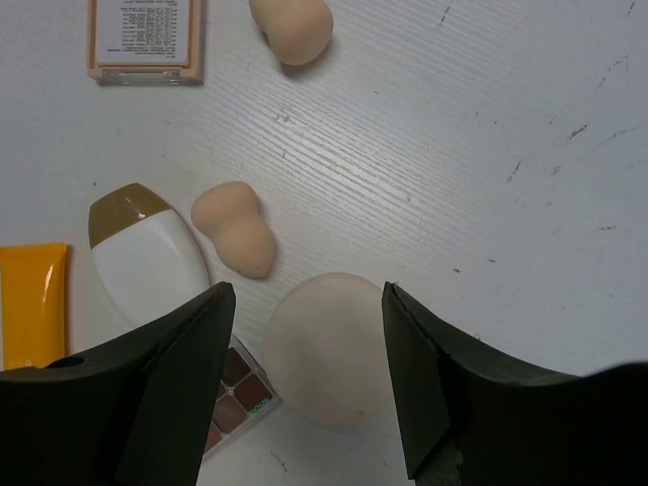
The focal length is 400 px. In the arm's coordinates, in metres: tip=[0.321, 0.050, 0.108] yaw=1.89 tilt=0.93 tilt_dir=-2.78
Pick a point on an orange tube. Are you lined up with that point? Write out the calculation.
Orange tube: at (32, 268)
Spot straight below the gripper: (321, 282)
Offset right in the picture ≈ -0.180 m
Offset up in the picture ≈ 0.007 m
Picture right, in the arm's axes = (cos(yaw), sin(yaw)) = (cos(1.89), sin(1.89)) = (-0.314, 0.949)
Picture up, in the arm's axes = (-sin(yaw), cos(yaw)) = (-0.949, -0.314)
Move = offset right × picture right + offset up × picture up = -0.180 × (-0.314, 0.949) + 0.007 × (-0.949, -0.314) = (0.050, -0.173) m
New position = tip + move = (0.321, 0.050) + (0.050, -0.173) = (0.371, -0.123) m
Length of the move = √(0.050² + (-0.173)²) = 0.180 m
Lined up (within 0.02 m)? 0.180 ≥ 0.02, so no
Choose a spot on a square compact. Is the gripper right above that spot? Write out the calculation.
Square compact: at (246, 394)
Spot straight below the gripper: (321, 282)
Offset right in the picture ≈ -0.046 m
Offset up in the picture ≈ -0.069 m
Picture right, in the arm's axes = (cos(yaw), sin(yaw)) = (cos(1.89), sin(1.89)) = (-0.314, 0.949)
Picture up, in the arm's axes = (-sin(yaw), cos(yaw)) = (-0.949, -0.314)
Move = offset right × picture right + offset up × picture up = -0.046 × (-0.314, 0.949) + (-0.069) × (-0.949, -0.314) = (0.080, -0.022) m
New position = tip + move = (0.321, 0.050) + (0.080, -0.022) = (0.401, 0.028) m
Length of the move = √(0.080² + (-0.022)²) = 0.083 m
Lined up (within 0.02 m)? 0.083 ≥ 0.02, so no
